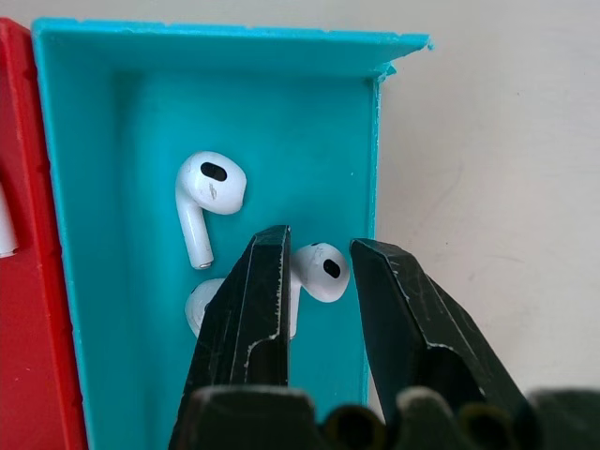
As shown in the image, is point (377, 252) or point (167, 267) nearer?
point (377, 252)

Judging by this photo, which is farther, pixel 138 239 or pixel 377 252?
pixel 138 239

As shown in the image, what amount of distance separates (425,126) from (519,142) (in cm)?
3.3

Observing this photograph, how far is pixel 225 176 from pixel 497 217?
87 millimetres

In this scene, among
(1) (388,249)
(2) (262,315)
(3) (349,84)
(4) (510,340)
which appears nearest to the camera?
(2) (262,315)

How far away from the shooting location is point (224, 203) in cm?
10.0

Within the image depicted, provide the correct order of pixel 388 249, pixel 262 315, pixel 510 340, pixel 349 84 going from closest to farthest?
pixel 262 315
pixel 388 249
pixel 349 84
pixel 510 340

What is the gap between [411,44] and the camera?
0.07 meters

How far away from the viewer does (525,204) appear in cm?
12.0

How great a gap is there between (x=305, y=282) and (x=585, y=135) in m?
0.10

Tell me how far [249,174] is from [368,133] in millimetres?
36

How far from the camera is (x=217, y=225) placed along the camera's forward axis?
0.11m

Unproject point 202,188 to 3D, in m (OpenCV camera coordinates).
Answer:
(-0.024, -0.009, 0.098)

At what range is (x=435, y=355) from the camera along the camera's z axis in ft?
0.20

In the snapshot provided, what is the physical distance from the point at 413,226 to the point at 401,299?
0.05 meters

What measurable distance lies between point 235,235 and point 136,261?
1.16 inches

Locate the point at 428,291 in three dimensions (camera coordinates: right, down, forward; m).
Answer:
(0.025, 0.013, 0.070)

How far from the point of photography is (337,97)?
10.4 cm

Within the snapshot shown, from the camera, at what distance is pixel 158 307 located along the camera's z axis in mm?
111

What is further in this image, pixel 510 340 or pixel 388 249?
pixel 510 340

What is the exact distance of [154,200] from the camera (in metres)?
0.11

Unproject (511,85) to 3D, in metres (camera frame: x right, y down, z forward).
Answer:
(0.066, -0.042, 0.111)

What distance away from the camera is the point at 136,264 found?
0.351 feet
